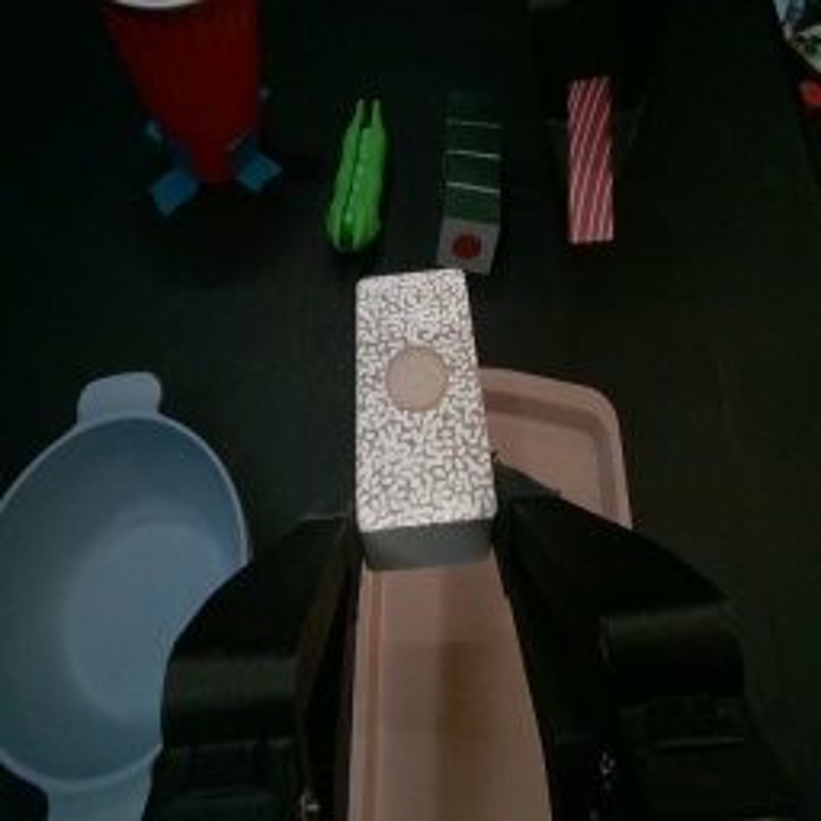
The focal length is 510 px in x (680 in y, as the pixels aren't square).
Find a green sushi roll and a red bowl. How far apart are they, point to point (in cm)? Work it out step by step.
Green sushi roll: at (360, 168), depth: about 33.5 cm
Red bowl: at (194, 65), depth: about 28.1 cm
Gap in the image plane: about 9.2 cm
Depth gap = 33.5 - 28.1 = 5.4 cm
Distance = sqrt(gap in the image plane^2 + depth gap^2) = sqrt(9.2^2 + 5.4^2) = 10.7 cm
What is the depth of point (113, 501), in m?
0.27
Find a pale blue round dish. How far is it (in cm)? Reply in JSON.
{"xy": [113, 594], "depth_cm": 26.4}
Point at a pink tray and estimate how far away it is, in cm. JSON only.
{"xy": [463, 681], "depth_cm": 26.5}
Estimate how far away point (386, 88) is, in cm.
40.1
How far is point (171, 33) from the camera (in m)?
0.26
